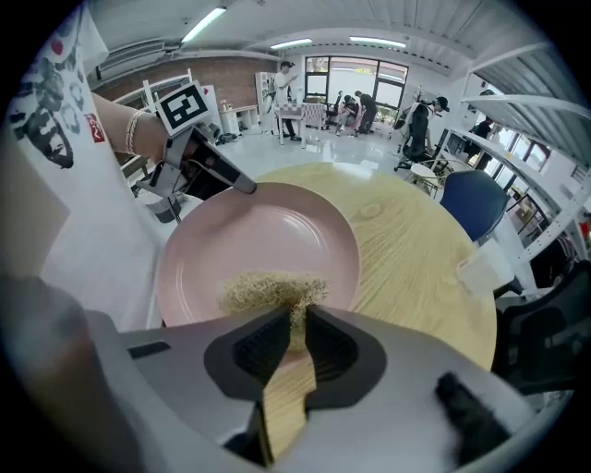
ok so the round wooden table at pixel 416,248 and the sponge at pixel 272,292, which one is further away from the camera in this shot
The round wooden table lies farther out.

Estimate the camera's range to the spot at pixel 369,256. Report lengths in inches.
About 7.2 inches.

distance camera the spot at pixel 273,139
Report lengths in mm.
Close to 2861 millimetres.

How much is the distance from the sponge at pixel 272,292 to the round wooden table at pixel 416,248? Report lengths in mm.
It comes to 229 millimetres.

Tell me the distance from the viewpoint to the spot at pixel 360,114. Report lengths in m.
It's roughly 2.927 metres from the lens.

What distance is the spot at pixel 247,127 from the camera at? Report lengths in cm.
That's 385.6 centimetres.

